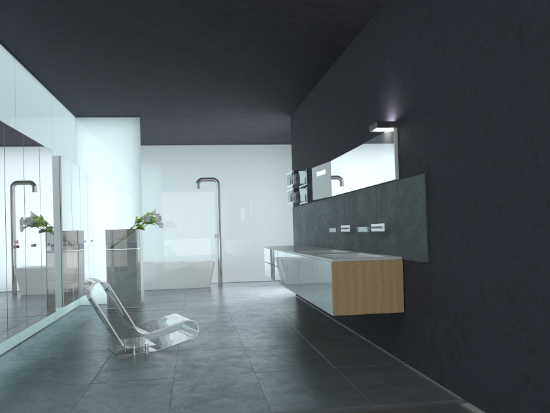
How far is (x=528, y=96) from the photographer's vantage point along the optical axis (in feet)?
11.9

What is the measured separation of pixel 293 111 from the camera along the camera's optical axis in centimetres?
1182

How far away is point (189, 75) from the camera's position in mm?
8906

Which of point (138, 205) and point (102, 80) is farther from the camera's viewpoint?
point (138, 205)

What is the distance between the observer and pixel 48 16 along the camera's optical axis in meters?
6.36

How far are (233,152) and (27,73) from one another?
800 centimetres

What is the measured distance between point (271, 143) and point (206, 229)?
294cm

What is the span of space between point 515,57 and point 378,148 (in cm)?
270

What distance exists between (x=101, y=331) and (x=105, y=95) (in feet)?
13.4

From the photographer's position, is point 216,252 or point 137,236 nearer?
point 137,236

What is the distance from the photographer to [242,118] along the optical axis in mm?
12411

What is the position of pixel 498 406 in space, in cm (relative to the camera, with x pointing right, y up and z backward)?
(156, -140, -403)

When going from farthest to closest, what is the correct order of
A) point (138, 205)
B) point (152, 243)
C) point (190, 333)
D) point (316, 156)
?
point (152, 243) > point (138, 205) > point (316, 156) > point (190, 333)

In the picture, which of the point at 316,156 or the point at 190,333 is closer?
the point at 190,333

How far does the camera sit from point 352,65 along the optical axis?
7.51 meters

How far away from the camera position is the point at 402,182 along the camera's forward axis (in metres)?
5.75

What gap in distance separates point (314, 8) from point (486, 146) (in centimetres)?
302

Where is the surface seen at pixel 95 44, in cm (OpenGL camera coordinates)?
(-227, 203, -736)

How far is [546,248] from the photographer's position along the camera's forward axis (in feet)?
11.3

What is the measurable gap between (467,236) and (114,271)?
793 centimetres

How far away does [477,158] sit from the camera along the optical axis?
4273 mm

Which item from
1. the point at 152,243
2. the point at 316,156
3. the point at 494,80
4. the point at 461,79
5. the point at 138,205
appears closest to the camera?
the point at 494,80

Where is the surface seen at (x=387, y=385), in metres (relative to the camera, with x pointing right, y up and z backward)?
(0.98, -1.57, -5.04)
